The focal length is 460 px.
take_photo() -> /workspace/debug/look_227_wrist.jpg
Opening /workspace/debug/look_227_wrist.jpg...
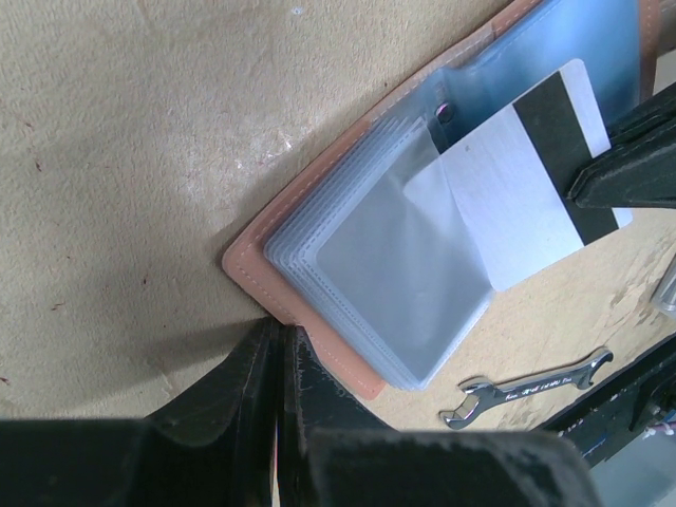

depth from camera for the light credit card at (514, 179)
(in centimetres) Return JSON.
{"value_cm": 14.4}
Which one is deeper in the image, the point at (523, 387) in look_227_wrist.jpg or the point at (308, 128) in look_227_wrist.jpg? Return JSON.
{"value": "point at (523, 387) in look_227_wrist.jpg"}
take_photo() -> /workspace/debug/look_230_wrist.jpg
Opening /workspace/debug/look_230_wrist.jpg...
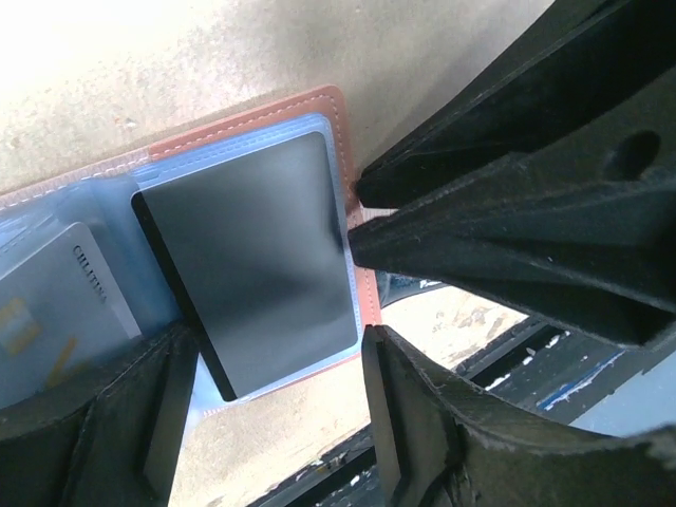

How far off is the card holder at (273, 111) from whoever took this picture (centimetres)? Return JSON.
{"value_cm": 12.9}
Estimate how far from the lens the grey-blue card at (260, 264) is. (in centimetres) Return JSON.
{"value_cm": 13.7}
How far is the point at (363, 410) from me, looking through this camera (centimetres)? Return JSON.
{"value_cm": 22.8}
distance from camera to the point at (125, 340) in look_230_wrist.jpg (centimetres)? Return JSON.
{"value_cm": 12.2}
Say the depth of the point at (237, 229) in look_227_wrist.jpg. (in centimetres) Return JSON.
{"value_cm": 12.6}
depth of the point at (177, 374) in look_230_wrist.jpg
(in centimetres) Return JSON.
{"value_cm": 12.4}
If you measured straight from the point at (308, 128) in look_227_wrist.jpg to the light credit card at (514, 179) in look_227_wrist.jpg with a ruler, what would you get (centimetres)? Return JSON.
{"value_cm": 6.7}
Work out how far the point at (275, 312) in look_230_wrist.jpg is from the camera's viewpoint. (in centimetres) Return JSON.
{"value_cm": 14.8}
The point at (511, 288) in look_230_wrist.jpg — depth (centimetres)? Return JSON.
{"value_cm": 12.7}
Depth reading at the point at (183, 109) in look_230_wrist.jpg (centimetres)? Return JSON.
{"value_cm": 11.7}
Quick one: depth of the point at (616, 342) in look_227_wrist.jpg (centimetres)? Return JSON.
{"value_cm": 35.1}
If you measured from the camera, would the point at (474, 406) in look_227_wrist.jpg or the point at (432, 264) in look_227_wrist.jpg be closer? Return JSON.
{"value": "point at (432, 264) in look_227_wrist.jpg"}
